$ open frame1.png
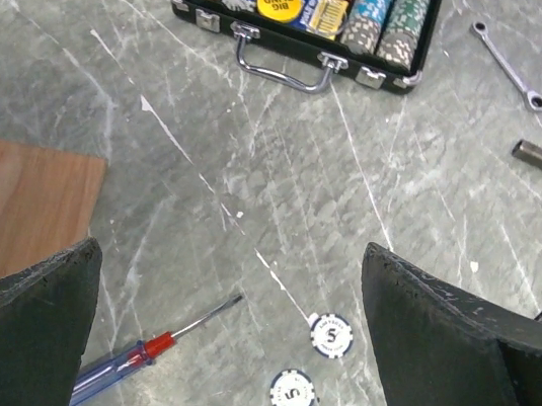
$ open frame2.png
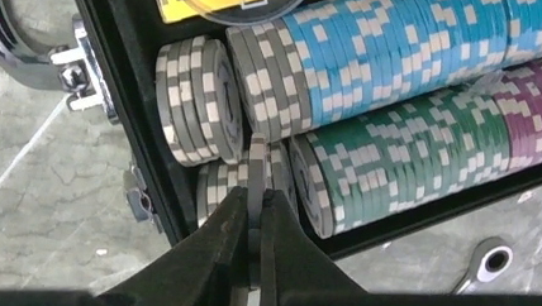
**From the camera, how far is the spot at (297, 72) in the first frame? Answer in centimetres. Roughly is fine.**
51 centimeters

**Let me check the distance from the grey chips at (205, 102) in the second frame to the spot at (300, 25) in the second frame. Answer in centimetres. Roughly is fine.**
4 centimeters

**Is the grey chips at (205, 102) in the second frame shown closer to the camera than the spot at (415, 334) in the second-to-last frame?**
No

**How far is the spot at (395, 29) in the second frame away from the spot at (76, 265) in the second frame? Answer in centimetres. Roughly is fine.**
16 centimeters

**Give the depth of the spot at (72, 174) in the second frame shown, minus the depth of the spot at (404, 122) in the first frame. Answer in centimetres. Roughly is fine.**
-30 centimeters

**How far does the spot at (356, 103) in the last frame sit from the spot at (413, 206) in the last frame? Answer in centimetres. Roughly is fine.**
5 centimeters

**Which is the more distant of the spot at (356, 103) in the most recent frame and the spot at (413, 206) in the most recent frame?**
The spot at (413, 206) in the most recent frame

